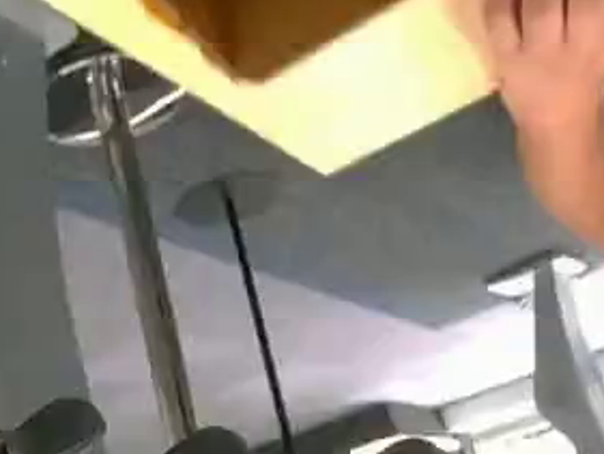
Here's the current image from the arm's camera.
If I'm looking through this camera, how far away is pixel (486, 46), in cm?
Roughly 62.0 cm
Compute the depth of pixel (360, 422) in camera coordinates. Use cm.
Roughly 524.0 cm
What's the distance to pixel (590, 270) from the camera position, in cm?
Roughly 385.5 cm
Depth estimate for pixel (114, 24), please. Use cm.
Roughly 48.6 cm
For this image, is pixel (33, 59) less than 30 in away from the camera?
No
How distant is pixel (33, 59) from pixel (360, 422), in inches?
Roughly 158.1 in
